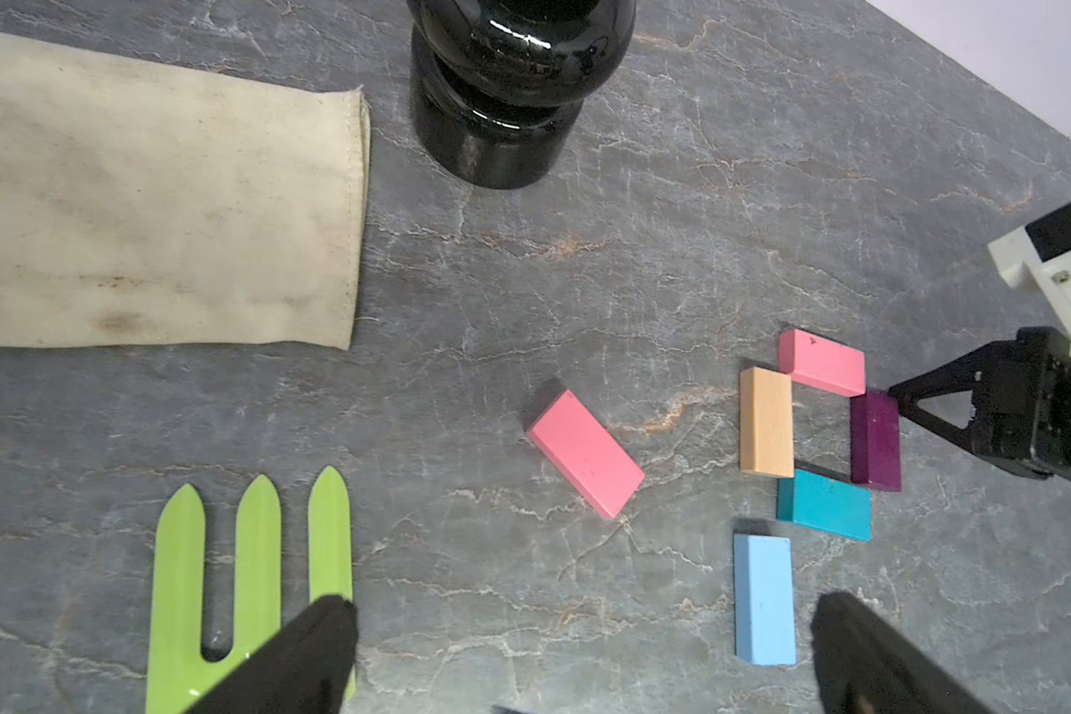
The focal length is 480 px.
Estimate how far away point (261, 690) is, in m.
0.071
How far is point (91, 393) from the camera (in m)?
0.195
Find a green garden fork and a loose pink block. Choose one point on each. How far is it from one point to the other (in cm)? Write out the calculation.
Green garden fork: pixel (247, 580), depth ≈ 19.4 cm
Loose pink block: pixel (583, 454), depth ≈ 24.5 cm
Difference in the image plane ≈ 14.2 cm
Depth difference = 24.5 - 19.4 = 5.1 cm
Straight-line distance = √(difference in the image plane² + depth difference²) = √(14.2² + 5.1²) = 15.1 cm
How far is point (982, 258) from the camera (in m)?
0.436
